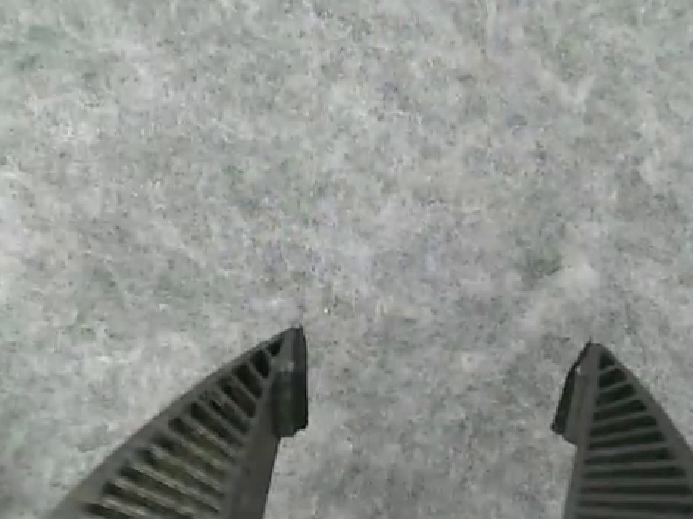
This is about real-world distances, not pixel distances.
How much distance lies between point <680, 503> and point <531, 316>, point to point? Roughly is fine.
Roughly 8 cm in a straight line.
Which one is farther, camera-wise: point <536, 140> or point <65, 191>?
Point <536, 140>, I'd say.
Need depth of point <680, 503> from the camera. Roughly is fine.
9 cm from the camera.
